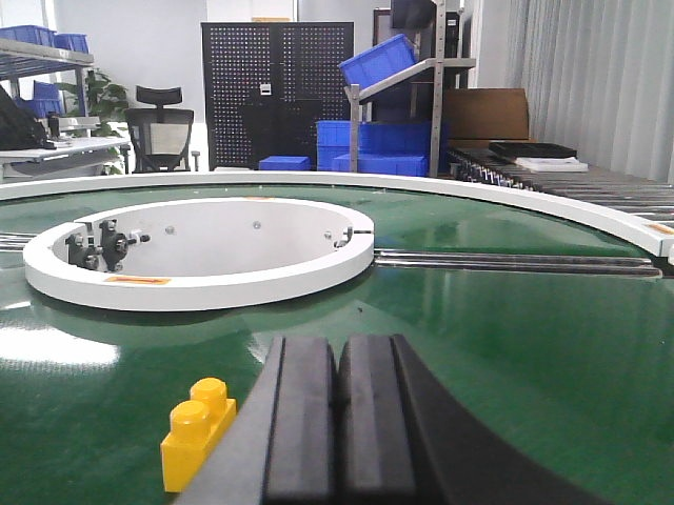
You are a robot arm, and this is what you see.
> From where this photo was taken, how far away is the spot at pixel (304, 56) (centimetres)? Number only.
434.6
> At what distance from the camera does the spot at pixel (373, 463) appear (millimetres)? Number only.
89
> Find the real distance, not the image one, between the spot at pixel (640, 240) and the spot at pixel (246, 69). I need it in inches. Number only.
157.2
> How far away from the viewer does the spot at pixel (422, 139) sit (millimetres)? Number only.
3131
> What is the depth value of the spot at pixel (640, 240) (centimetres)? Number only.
95.8
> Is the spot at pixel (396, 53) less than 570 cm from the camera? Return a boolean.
true
